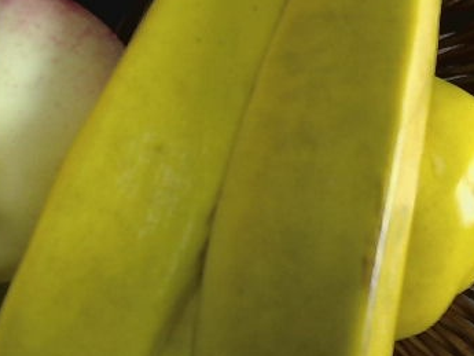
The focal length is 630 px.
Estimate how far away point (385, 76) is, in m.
0.13
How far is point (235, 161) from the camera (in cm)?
13.6
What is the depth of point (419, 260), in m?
0.15
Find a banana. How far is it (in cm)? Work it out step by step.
Pixel: (309, 231)
Endpoints: (229, 162), (415, 190)
Apparent span = √((415 − 229)² + (190 − 162)²) = 188 px
Physical span ≈ 3.9 cm
Depth = focal length × physical span / apparent span = 630 × 3.9 / 188 = 13.1 cm
